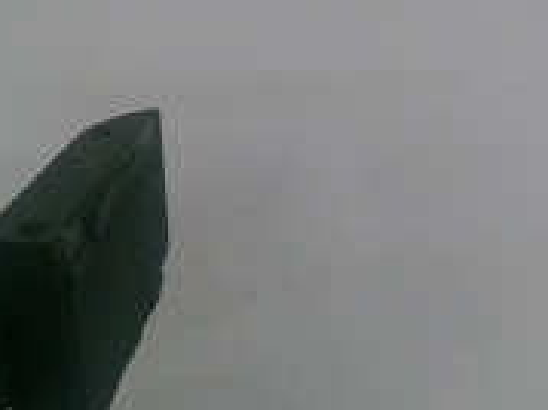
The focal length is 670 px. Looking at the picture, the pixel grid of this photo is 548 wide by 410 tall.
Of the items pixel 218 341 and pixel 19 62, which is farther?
pixel 19 62

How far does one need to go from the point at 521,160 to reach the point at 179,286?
0.339ft

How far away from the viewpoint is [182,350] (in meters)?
0.153

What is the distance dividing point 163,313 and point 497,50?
13.6 centimetres

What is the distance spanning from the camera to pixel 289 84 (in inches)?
7.70

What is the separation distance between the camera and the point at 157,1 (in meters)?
0.209

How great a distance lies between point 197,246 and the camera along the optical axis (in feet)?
0.545

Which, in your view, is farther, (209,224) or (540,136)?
(540,136)

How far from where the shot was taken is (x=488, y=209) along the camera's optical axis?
179 millimetres

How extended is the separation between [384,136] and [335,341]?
0.063m

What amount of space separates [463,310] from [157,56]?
0.112 meters

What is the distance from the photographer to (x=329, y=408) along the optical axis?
0.489ft

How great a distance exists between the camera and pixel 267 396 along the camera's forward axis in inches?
5.87

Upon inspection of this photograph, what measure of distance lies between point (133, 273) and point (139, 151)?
0.016m

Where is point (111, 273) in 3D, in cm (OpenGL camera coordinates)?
(-1.9, -0.8, -8.1)

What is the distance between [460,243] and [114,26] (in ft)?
0.394

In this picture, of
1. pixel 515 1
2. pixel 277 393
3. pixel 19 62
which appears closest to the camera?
pixel 277 393

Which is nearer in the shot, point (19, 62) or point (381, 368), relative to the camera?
point (381, 368)

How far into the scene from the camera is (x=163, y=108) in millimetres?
187

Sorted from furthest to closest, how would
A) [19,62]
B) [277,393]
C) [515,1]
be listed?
1. [515,1]
2. [19,62]
3. [277,393]

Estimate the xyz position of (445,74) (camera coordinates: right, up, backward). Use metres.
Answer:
(0.054, 0.041, -0.203)

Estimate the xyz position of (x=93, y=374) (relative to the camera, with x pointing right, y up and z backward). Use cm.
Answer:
(-1.9, -1.8, -7.6)

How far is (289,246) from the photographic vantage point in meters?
0.168
